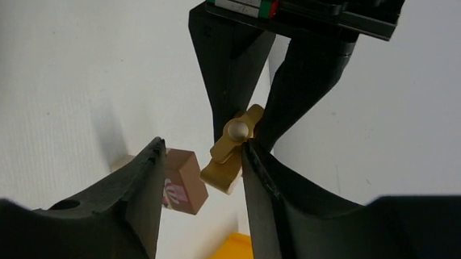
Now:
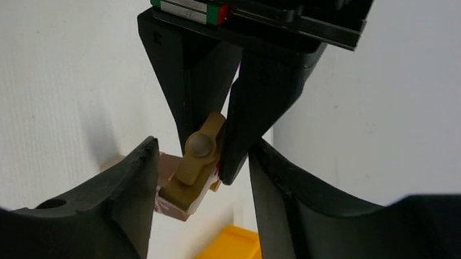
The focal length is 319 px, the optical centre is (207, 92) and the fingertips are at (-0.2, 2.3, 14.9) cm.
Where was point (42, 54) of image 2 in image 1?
[57, 54]
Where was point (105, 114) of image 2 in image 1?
[114, 114]
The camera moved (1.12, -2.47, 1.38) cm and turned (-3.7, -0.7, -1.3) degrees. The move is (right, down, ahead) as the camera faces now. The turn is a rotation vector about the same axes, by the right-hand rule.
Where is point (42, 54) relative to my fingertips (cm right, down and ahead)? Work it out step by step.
Match in image 1: (57, 54)
Lens distortion: small
Without the rotation = (57, 54) rotated by (3.7, 0.7, 1.3) degrees = (61, 30)
Disparity in y = 30 - 54 = -24 px
Pixels from centre = 30 - 92 = -62 px
Depth = (focal length * move down - pixels from centre * move ahead) / disparity = (319 * (-2.47) - (-62) * 1.38) / (-24) = (-787.93 - (-85.56)) / (-24) = -702.37 / (-24) = 29.3 cm
Right of the camera ~ -15.4 cm
Down from the camera ~ -3.5 cm
Offset = (right, down, depth) - fingertips = (-15.4, -3.5, 29.3) - (-0.2, 2.3, 14.9) = (-15.2, -5.8, 14.4) cm
If I closed now, would that point be between the fingertips? no
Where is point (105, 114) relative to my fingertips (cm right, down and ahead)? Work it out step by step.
Match in image 1: (114, 114)
Lens distortion: small
Without the rotation = (114, 114) rotated by (3.7, 0.7, 1.3) degrees = (118, 91)
Disparity in y = 91 - 114 = -23 px
Pixels from centre = 91 - 92 = -1 px
Depth = (focal length * move down - pixels from centre * move ahead) / disparity = (319 * (-2.47) - (-1) * 1.38) / (-23) = (-787.93 - (-1.38)) / (-23) = -786.55 / (-23) = 34.2 cm
Right of the camera = (x - centre x) * depth / focal length = (105 - 207) * 34.2 / 319 = -10.9 cm
Down from the camera = (y - centre y) * depth / focal length = (114 - 92) * 34.2 / 319 = 2.4 cm
Offset = (right, down, depth) - fingertips = (-10.9, 2.4, 34.2) - (-0.2, 2.3, 14.9) = (-10.7, 0.1, 19.3) cm
If I closed now, would that point be between the fingertips? no
